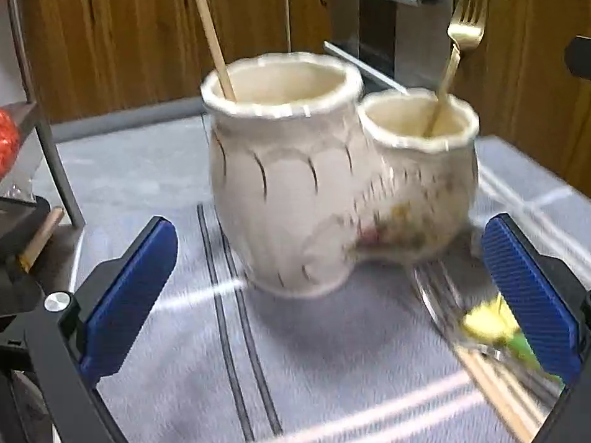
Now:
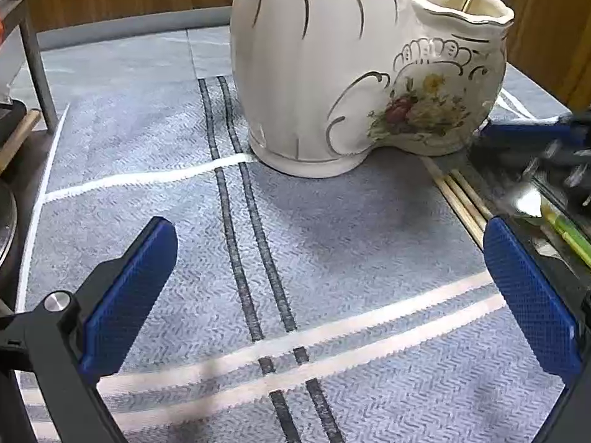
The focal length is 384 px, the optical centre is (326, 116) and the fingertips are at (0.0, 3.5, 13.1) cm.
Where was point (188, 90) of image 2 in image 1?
[187, 219]
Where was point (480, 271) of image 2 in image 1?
[450, 376]
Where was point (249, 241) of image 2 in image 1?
[243, 360]
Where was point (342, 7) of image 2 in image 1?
[296, 169]
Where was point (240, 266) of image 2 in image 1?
[236, 382]
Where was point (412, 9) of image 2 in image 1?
[372, 145]
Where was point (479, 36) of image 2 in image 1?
[441, 160]
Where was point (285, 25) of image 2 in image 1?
[248, 189]
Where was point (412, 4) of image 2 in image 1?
[371, 140]
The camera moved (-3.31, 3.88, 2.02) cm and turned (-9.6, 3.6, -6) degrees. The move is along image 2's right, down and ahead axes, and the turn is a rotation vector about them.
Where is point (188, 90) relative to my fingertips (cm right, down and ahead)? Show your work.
Same point in image 1: (187, 219)
Lens distortion: too large to triangulate
Depth ~ 26.3 cm
Right of the camera ~ -10.0 cm
Down from the camera ~ -1.9 cm
From the fingertips = (right, down, depth) - fingertips = (-10.0, -1.9, 26.3) - (0.0, 3.5, 13.1) = (-10.0, -5.4, 13.2) cm
Is that point where the fingertips would close? no
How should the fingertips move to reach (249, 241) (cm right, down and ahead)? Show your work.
Same point in image 1: (243, 360)
Lens distortion: too large to triangulate
Depth ~ 17.5 cm
Right of the camera ~ -3.7 cm
Down from the camera ~ 6.0 cm
From the fingertips = (right, down, depth) - fingertips = (-3.7, 6.0, 17.5) - (0.0, 3.5, 13.1) = (-3.7, 2.5, 4.4) cm
Is that point where the fingertips would close? no
